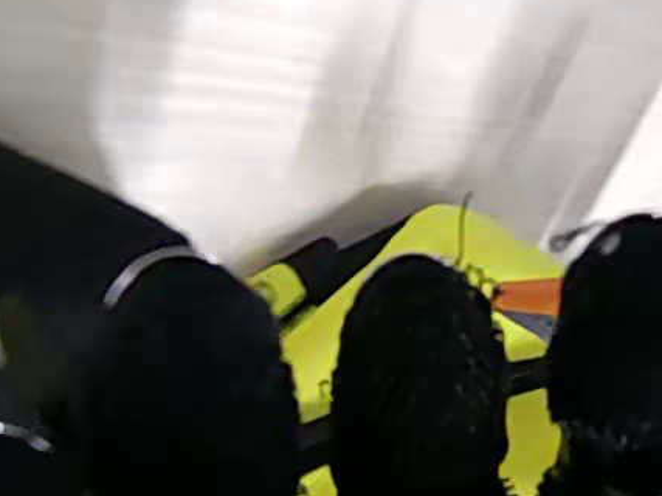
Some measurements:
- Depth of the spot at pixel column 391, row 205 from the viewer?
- That's 19.3 cm.
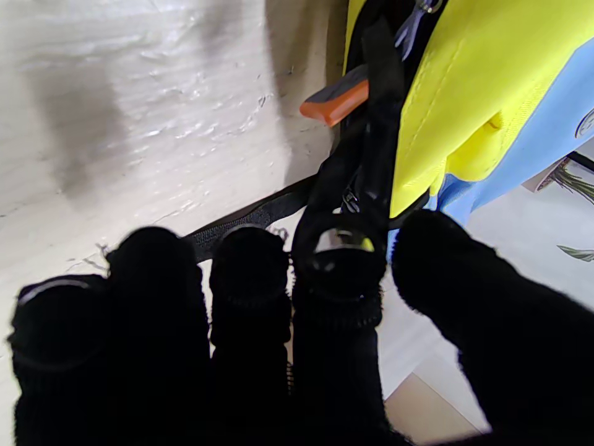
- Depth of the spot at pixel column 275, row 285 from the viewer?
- That's 7.9 cm.
